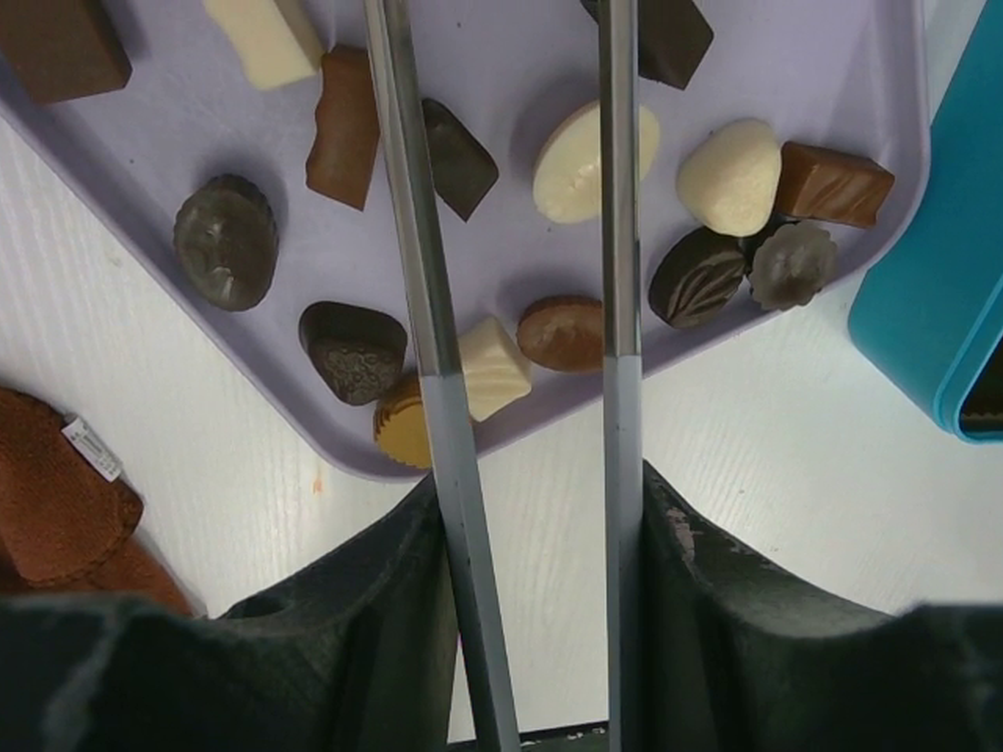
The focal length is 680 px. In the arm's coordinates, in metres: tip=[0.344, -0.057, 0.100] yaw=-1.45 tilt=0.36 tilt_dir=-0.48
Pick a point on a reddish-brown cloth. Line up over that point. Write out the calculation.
Reddish-brown cloth: pixel (5, 524)
Where the gripper would land: (492, 294)
Error right in the picture ≈ -0.156 m
Error up in the picture ≈ -0.053 m
Picture right, in the arm's axes = (cos(yaw), sin(yaw)) = (cos(-1.45), sin(-1.45)) = (0.121, -0.993)
Picture up, in the arm's axes = (-sin(yaw), cos(yaw)) = (0.993, 0.121)
Move = error right × picture right + error up × picture up = -0.156 × (0.121, -0.993) + (-0.053) × (0.993, 0.121) = (-0.072, 0.148) m
Goal = tip + move = (0.344, -0.057) + (-0.072, 0.148) = (0.272, 0.091) m
Length of the move = √((-0.072)² + 0.148²) = 0.165 m
Lined up before moving (within 0.02 m)? 0.165 ≥ 0.02, so no
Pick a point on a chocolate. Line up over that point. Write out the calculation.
Chocolate: pixel (223, 220)
Where the gripper would land: (492, 294)
Error right in the picture ≈ -0.069 m
Error up in the picture ≈ 0.038 m
Picture right, in the arm's axes = (cos(yaw), sin(yaw)) = (cos(-1.45), sin(-1.45)) = (0.121, -0.993)
Picture up, in the arm's axes = (-sin(yaw), cos(yaw)) = (0.993, 0.121)
Move = error right × picture right + error up × picture up = -0.069 × (0.121, -0.993) + 0.038 × (0.993, 0.121) = (0.029, 0.073) m
Goal = tip + move = (0.344, -0.057) + (0.029, 0.073) = (0.373, 0.016) m
Length of the move = √(0.029² + 0.073²) = 0.079 m
Lined up before moving (within 0.02 m)? 0.079 ≥ 0.02, so no
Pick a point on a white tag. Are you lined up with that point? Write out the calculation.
White tag: pixel (80, 434)
Where the gripper would land: (492, 294)
Error right in the picture ≈ -0.135 m
Error up in the picture ≈ -0.035 m
Picture right, in the arm's axes = (cos(yaw), sin(yaw)) = (cos(-1.45), sin(-1.45)) = (0.121, -0.993)
Picture up, in the arm's axes = (-sin(yaw), cos(yaw)) = (0.993, 0.121)
Move = error right × picture right + error up × picture up = -0.135 × (0.121, -0.993) + (-0.035) × (0.993, 0.121) = (-0.051, 0.130) m
Goal = tip + move = (0.344, -0.057) + (-0.051, 0.130) = (0.293, 0.073) m
Length of the move = √((-0.051)² + 0.130²) = 0.140 m
Lined up (within 0.02 m)? 0.140 ≥ 0.02, so no
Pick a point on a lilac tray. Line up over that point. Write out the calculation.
Lilac tray: pixel (814, 61)
Where the gripper would land: (492, 294)
Error right in the picture ≈ 0.098 m
Error up in the picture ≈ 0.066 m
Picture right, in the arm's axes = (cos(yaw), sin(yaw)) = (cos(-1.45), sin(-1.45)) = (0.121, -0.993)
Picture up, in the arm's axes = (-sin(yaw), cos(yaw)) = (0.993, 0.121)
Move = error right × picture right + error up × picture up = 0.098 × (0.121, -0.993) + 0.066 × (0.993, 0.121) = (0.077, -0.089) m
Goal = tip + move = (0.344, -0.057) + (0.077, -0.089) = (0.421, -0.146) m
Length of the move = √(0.077² + (-0.089)²) = 0.118 m
Lined up before moving (within 0.02 m)? 0.118 ≥ 0.02, so no
